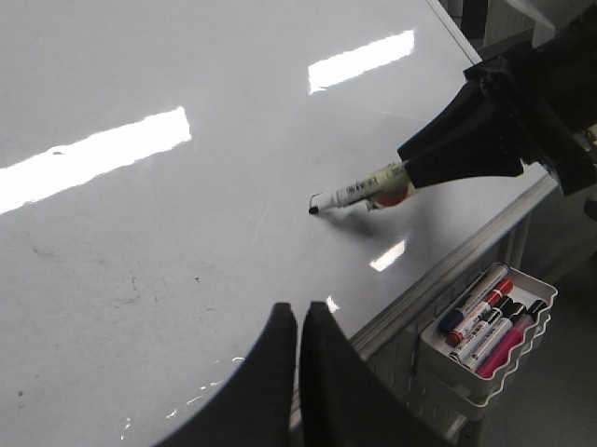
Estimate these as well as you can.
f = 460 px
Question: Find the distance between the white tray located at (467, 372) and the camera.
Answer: 19.1 inches

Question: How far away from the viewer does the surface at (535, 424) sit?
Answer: 46.1 inches

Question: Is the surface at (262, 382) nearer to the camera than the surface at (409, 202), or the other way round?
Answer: the surface at (262, 382)

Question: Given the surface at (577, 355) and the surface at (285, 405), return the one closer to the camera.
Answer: the surface at (285, 405)

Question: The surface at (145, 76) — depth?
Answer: 12.6 inches

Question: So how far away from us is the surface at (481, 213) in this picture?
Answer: 17.4 inches

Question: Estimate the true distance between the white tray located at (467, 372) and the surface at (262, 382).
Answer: 18.5 inches

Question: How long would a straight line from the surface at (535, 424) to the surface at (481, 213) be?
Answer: 39.5 inches

